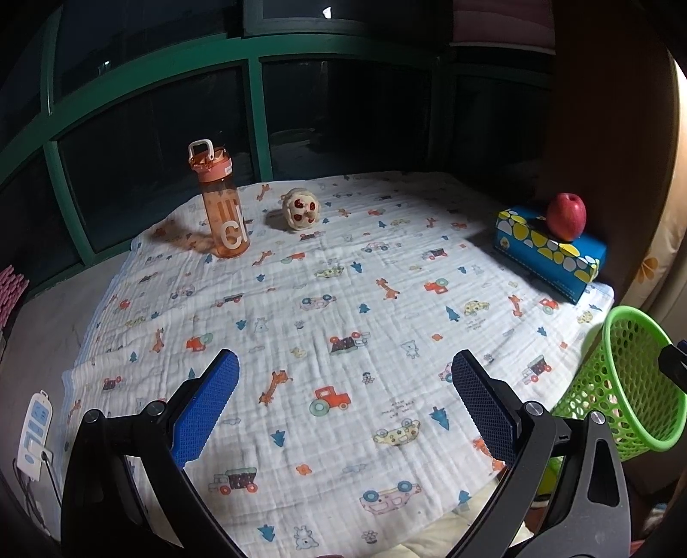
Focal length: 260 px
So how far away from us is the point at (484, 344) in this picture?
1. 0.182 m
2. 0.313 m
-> 2. 0.313 m
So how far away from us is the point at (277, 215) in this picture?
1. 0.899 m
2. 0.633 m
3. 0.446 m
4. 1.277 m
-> 2. 0.633 m
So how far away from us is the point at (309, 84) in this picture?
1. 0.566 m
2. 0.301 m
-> 1. 0.566 m
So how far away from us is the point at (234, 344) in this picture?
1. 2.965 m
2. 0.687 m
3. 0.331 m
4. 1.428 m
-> 3. 0.331 m
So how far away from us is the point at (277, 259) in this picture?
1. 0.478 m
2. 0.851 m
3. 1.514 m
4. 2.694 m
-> 1. 0.478 m
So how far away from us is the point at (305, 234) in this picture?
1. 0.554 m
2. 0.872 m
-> 1. 0.554 m
